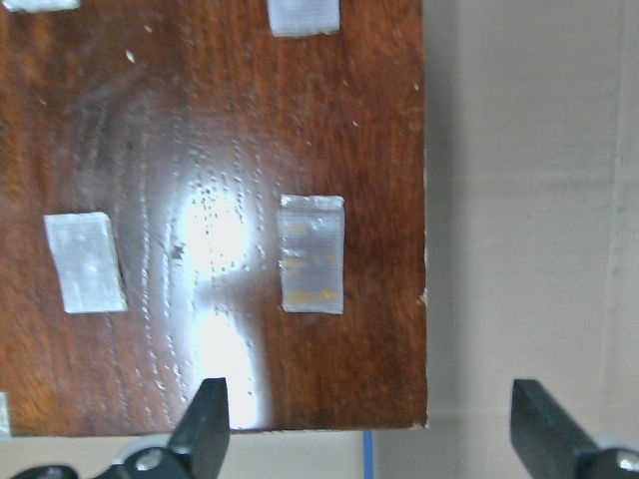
(1) Could you check which is nearer to the camera, point [247, 104] or point [250, 429]? Return JSON.
Solution: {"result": "point [247, 104]"}
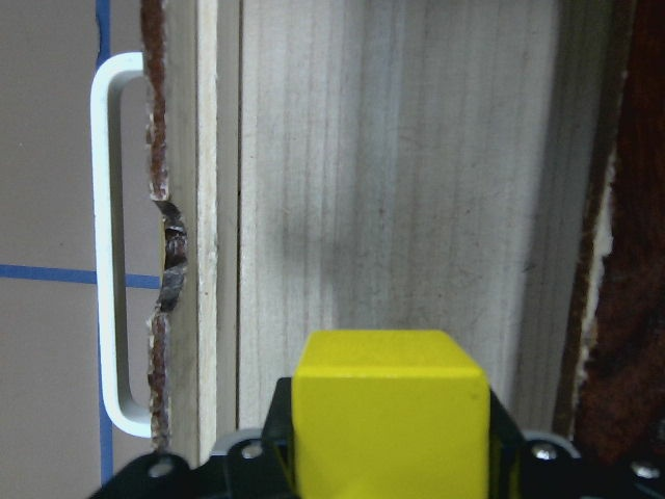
(2) Could you check which is nearer to the camera, point [205, 296] or point [396, 348]? Return JSON.
Solution: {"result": "point [396, 348]"}
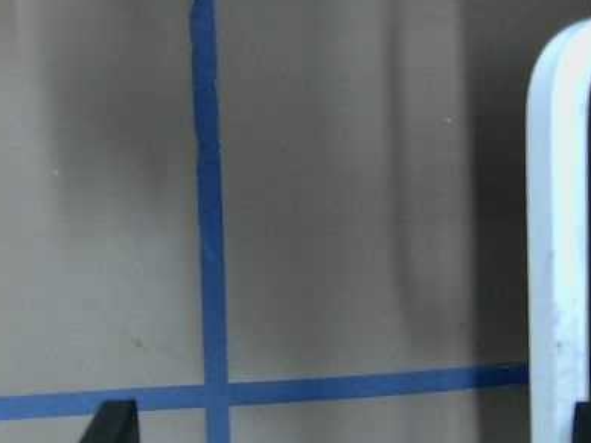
(3) Could you check which is nearer to the camera, point [44, 168] or point [558, 290]? Return JSON.
Solution: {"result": "point [558, 290]"}
